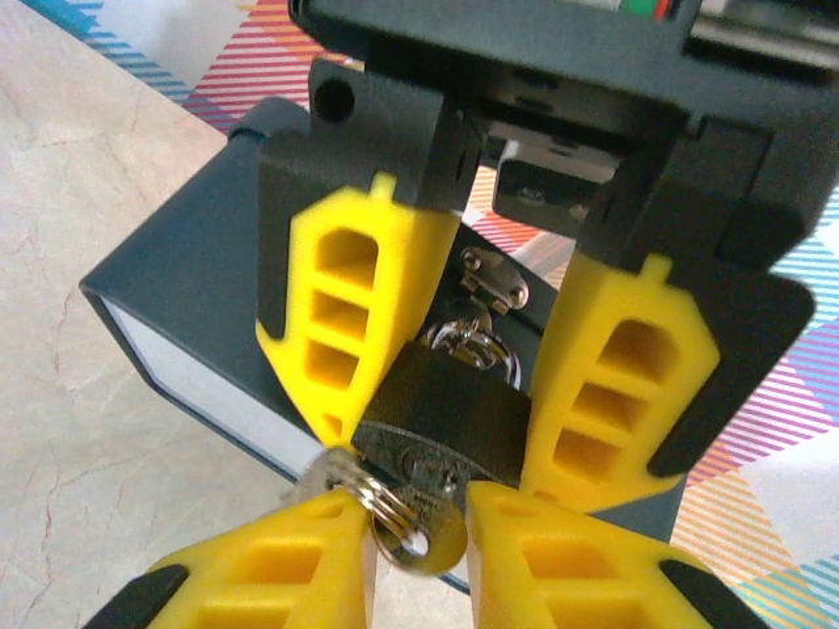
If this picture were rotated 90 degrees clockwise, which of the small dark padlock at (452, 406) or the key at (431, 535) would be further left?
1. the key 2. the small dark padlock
1. the key
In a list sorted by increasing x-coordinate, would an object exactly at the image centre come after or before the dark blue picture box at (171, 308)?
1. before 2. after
2. after
